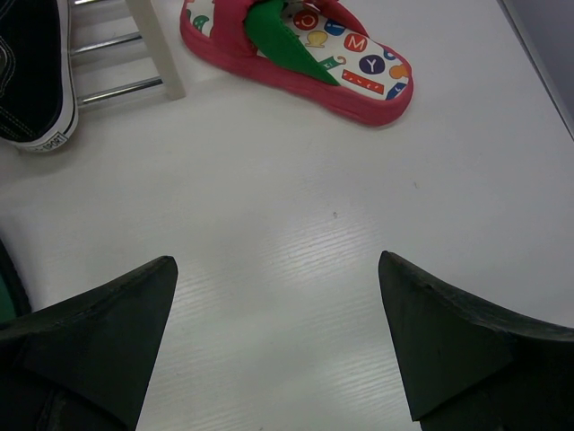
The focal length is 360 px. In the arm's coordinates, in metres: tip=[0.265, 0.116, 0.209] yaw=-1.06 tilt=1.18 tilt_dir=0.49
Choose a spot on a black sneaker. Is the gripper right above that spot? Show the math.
Black sneaker: pixel (39, 108)
Going straight down, the gripper lands at: (277, 300)
Error right in the image: about -0.195 m
Error up in the image: about 0.147 m
Image right, in the arm's axes = (cos(yaw), sin(yaw)) = (cos(-1.06), sin(-1.06)) = (0.489, -0.872)
Image up, in the arm's axes = (-sin(yaw), cos(yaw)) = (0.872, 0.489)
Move = error right * image right + error up * image up = -0.195 * (0.489, -0.872) + 0.147 * (0.872, 0.489) = (0.033, 0.242) m
New position = tip + move = (0.265, 0.116) + (0.033, 0.242) = (0.298, 0.358) m
Length of the move = sqrt(0.033^2 + 0.242^2) = 0.244 m
Lined up (within 0.02 m)? 0.244 >= 0.02, so no
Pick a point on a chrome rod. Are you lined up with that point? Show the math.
Chrome rod: pixel (150, 83)
Going straight down, the gripper lands at: (277, 300)
Error right in the image: about -0.133 m
Error up in the image: about 0.220 m
Image right, in the arm's axes = (cos(yaw), sin(yaw)) = (cos(-1.06), sin(-1.06)) = (0.489, -0.872)
Image up, in the arm's axes = (-sin(yaw), cos(yaw)) = (0.872, 0.489)
Move = error right * image right + error up * image up = -0.133 * (0.489, -0.872) + 0.220 * (0.872, 0.489) = (0.127, 0.224) m
New position = tip + move = (0.265, 0.116) + (0.127, 0.224) = (0.392, 0.340) m
Length of the move = sqrt(0.127^2 + 0.224^2) = 0.257 m
Lined up (within 0.02 m)? 0.257 >= 0.02, so no
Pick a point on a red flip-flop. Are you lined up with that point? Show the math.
Red flip-flop: pixel (272, 35)
Going straight down, the gripper lands at: (277, 300)
Error right in the image: about -0.005 m
Error up in the image: about 0.223 m
Image right, in the arm's axes = (cos(yaw), sin(yaw)) = (cos(-1.06), sin(-1.06)) = (0.489, -0.872)
Image up, in the arm's axes = (-sin(yaw), cos(yaw)) = (0.872, 0.489)
Move = error right * image right + error up * image up = -0.005 * (0.489, -0.872) + 0.223 * (0.872, 0.489) = (0.192, 0.113) m
New position = tip + move = (0.265, 0.116) + (0.192, 0.113) = (0.457, 0.229) m
Length of the move = sqrt(0.192^2 + 0.113^2) = 0.223 m
Lined up (within 0.02 m)? 0.223 >= 0.02, so no
